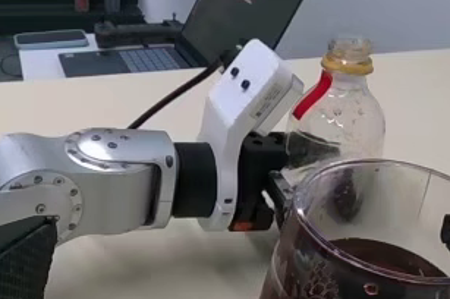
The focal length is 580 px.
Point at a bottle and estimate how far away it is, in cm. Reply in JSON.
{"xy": [336, 123], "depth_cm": 35.8}
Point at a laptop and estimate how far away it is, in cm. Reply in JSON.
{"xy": [248, 2], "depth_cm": 104.6}
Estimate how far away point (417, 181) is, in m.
0.180
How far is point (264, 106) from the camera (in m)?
0.341
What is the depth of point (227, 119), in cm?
34.6
